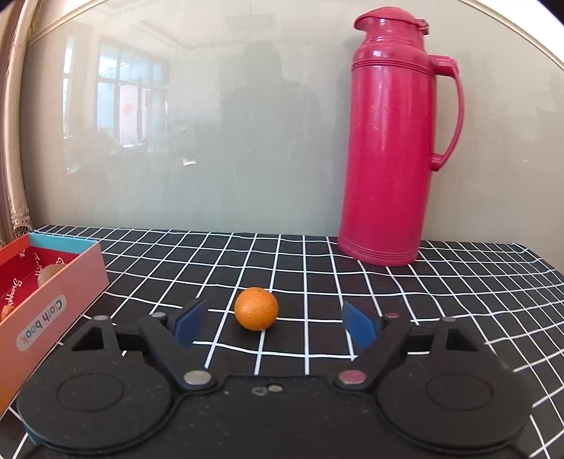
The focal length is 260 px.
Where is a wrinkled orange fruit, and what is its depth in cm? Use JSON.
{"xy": [255, 305], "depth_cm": 21.0}
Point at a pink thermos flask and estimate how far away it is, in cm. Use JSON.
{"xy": [392, 160], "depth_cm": 29.9}
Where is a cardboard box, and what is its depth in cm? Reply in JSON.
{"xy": [69, 284], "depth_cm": 19.4}
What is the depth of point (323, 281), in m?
0.303
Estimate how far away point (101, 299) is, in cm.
24.0
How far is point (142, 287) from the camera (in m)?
0.272
